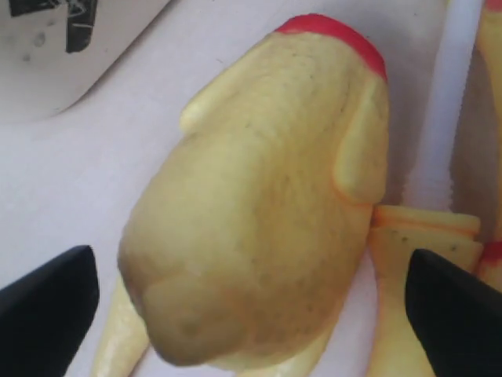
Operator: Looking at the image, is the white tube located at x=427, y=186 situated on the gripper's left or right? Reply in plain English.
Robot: From the hand's current position, the white tube located at x=427, y=186 is to the right.
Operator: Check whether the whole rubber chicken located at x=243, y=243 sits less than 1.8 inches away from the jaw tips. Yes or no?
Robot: yes
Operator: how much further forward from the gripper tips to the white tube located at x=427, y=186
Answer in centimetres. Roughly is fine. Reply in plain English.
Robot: Projected onto the approach axis, the distance from the fingertips to the white tube located at x=427, y=186 comes to 4 centimetres.
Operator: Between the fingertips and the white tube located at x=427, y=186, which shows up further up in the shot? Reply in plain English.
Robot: The white tube located at x=427, y=186 is further up in the shot.
